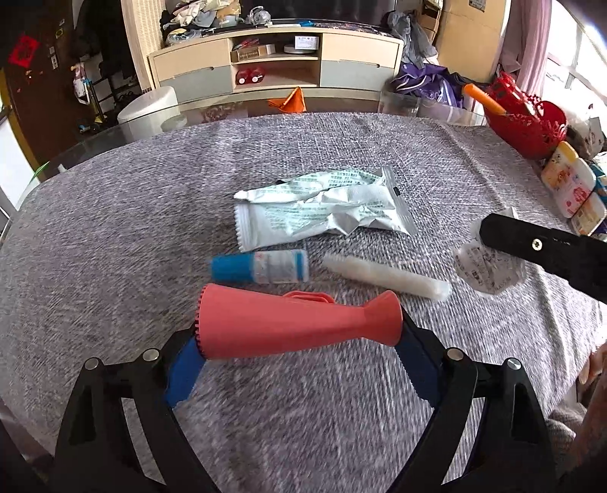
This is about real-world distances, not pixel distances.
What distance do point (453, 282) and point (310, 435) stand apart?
0.133 m

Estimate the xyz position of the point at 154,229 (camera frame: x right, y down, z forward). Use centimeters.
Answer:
(-12.0, -1.2, 16.0)

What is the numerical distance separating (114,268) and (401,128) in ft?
1.135

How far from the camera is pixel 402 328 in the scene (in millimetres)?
91

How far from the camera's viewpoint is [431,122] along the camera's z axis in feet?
0.897

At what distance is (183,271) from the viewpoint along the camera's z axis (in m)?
0.140

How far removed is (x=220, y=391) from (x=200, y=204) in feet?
0.449

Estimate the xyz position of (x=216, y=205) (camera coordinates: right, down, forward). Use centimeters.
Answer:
(-6.9, -3.1, 17.3)

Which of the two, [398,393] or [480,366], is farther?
[398,393]

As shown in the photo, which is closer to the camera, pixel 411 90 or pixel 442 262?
pixel 442 262

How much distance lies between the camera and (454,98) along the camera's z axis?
104.3 centimetres

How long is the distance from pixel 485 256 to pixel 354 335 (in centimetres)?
8.3

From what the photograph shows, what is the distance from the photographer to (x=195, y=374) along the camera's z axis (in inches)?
3.12

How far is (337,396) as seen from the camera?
0.336 ft

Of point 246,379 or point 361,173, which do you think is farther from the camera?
point 361,173

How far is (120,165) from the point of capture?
8.36 inches

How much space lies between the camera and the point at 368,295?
13.6 cm
